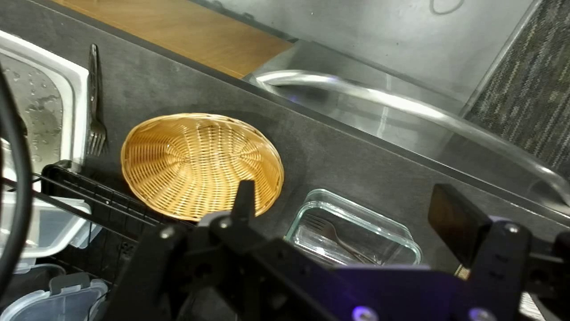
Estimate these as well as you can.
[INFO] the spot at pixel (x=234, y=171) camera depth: 0.49 metres
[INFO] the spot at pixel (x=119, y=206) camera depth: 0.49 metres
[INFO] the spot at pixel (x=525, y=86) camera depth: 1.21 metres
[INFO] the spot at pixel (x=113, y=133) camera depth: 0.50 metres
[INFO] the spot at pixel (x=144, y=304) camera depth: 0.08 metres
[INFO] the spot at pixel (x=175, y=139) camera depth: 0.48 metres
